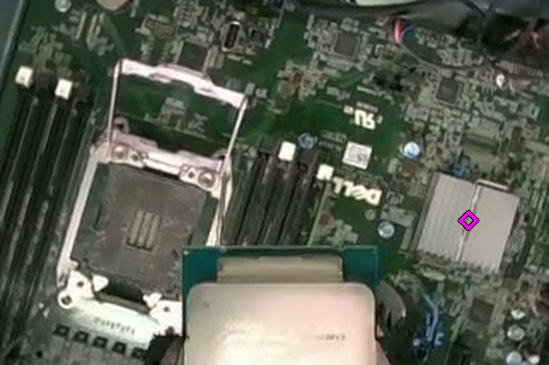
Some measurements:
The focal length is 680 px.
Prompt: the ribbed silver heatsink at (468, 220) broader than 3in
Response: No

